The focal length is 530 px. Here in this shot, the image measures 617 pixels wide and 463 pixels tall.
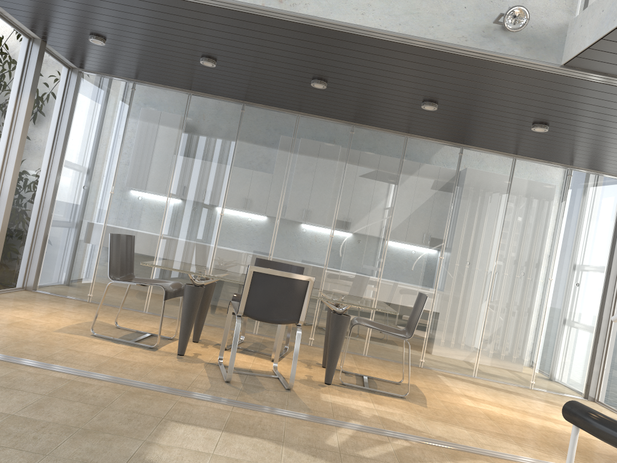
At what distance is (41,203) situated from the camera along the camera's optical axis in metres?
6.33

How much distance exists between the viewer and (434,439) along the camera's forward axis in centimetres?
368

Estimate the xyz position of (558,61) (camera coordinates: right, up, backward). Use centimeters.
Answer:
(171, 116, -366)

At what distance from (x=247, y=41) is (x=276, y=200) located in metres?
2.35

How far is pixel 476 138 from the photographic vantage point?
596 centimetres

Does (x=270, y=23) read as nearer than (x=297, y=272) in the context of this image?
Yes

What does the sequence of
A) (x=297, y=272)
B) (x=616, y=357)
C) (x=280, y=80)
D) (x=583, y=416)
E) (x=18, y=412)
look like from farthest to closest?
(x=616, y=357), (x=297, y=272), (x=280, y=80), (x=18, y=412), (x=583, y=416)

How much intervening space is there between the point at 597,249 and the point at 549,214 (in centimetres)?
72

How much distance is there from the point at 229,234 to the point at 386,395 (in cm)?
272

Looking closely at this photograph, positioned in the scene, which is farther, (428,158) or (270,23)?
(428,158)

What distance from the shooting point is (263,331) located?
6356 millimetres

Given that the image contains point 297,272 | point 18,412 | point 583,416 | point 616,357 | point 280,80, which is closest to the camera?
point 583,416

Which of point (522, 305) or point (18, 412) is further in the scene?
point (522, 305)

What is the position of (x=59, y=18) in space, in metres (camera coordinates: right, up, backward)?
(-2.20, 1.88, -4.71)

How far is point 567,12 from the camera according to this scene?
145 inches

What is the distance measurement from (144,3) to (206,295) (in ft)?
8.72

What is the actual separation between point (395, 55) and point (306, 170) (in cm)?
252

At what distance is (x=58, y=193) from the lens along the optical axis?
6388 mm

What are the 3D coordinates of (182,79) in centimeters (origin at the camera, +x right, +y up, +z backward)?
(-140, 168, -593)

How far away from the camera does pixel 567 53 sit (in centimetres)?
360

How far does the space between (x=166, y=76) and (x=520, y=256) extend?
461 cm

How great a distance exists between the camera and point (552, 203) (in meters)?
6.39

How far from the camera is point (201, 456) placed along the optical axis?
2700 mm
